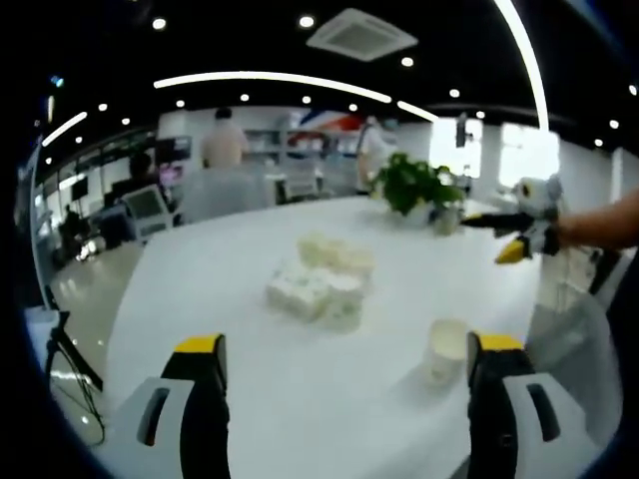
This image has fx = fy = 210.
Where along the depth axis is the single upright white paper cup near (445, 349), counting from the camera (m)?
0.197 m
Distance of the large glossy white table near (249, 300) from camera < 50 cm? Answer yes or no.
Yes
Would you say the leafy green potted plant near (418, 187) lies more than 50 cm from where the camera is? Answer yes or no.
Yes
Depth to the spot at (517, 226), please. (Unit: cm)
26.6 cm
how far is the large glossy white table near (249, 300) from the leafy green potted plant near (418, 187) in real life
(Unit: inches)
26.7 in
